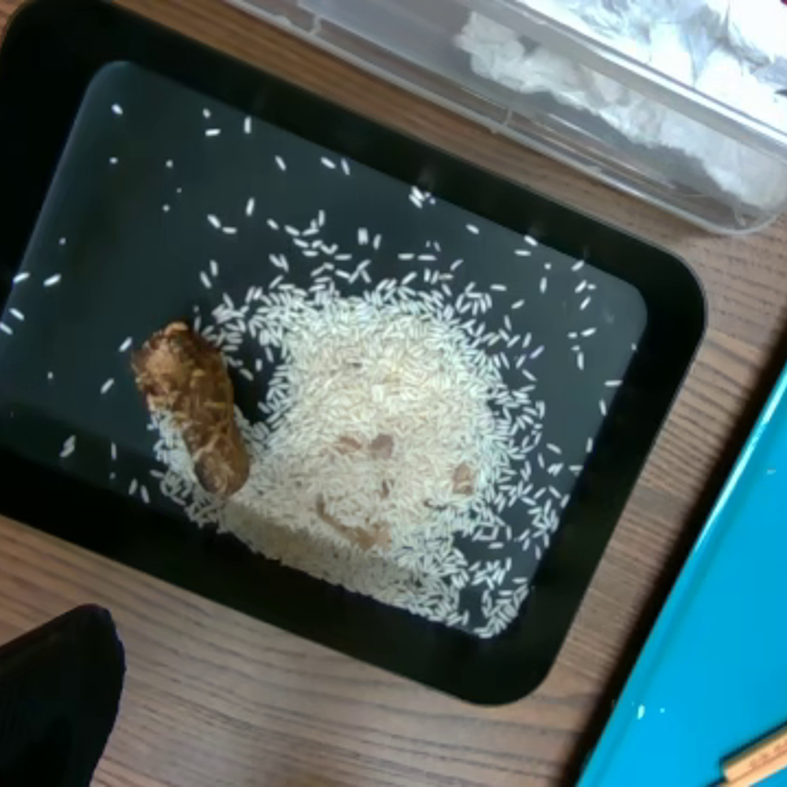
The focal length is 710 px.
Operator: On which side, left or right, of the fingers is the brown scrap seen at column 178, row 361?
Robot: Left for the brown scrap seen at column 178, row 361.
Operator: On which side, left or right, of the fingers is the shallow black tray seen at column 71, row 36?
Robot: Left for the shallow black tray seen at column 71, row 36.
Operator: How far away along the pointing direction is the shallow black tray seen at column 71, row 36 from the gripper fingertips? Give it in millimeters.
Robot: 220 millimeters forward.
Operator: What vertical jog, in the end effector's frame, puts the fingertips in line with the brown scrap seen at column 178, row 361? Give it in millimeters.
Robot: Shift 35 millimeters down.
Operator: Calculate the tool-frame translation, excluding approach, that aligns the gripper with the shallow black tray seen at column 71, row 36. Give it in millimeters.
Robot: Shift 145 millimeters left and 77 millimeters up.
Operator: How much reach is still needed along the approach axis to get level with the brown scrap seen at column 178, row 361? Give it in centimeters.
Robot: Roughly 17.6 centimeters.
